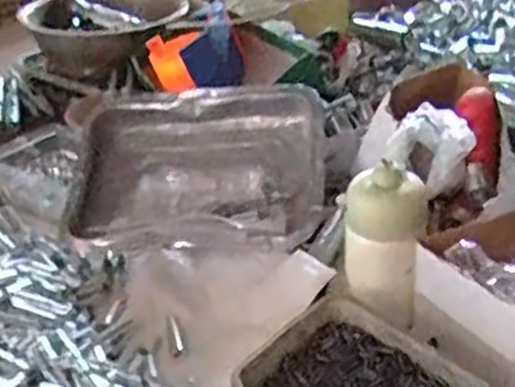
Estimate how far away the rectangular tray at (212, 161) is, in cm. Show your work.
Endpoints: (80, 160), (325, 156)
Physical span ≈ 24.5 cm
Span in pixels = √((325 - 80)² + (160 - 156)²) = 245 px
Focal length ≈ 760 px
Depth = focal length · physical span / span in pixels = 760 · 24.5 / 245 = 76.0 cm
